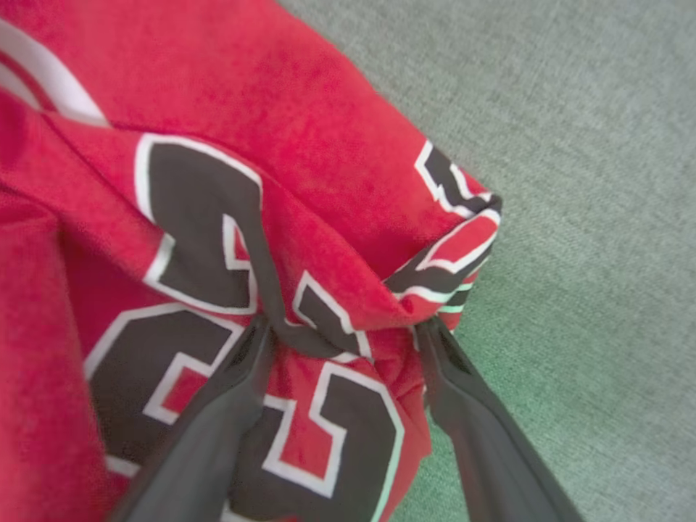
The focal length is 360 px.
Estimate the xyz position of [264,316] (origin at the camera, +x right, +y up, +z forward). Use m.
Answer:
(-0.021, -0.014, 0.091)

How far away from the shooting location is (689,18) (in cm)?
9.7

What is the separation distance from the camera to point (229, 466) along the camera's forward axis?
7.4 centimetres

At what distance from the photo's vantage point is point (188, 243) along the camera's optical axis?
8.4 cm

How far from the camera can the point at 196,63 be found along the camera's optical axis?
85 millimetres

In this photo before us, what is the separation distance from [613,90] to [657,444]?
104 mm

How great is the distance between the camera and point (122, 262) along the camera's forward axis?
8.2 cm

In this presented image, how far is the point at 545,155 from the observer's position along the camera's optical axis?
0.098 meters

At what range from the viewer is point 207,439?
0.065m

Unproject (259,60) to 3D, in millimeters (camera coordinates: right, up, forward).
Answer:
(-21, 49, 86)

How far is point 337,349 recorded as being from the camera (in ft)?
0.293

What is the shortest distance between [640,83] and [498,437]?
103mm

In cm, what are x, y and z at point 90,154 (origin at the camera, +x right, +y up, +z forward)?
(-5.9, 2.4, 8.0)

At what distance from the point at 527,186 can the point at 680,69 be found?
5.6 centimetres

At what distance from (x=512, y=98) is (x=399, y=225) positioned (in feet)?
0.160

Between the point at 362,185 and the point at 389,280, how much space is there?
2.4 cm

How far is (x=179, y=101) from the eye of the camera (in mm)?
86

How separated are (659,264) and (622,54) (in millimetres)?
60
